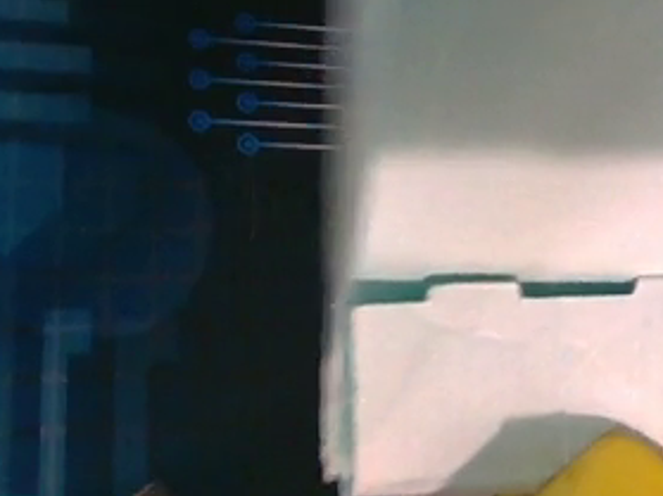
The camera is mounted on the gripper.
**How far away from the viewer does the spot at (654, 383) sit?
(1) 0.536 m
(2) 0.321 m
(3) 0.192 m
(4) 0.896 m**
(3) 0.192 m

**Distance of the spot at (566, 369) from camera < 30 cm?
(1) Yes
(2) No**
(1) Yes

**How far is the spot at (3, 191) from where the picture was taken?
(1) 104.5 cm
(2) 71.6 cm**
(2) 71.6 cm

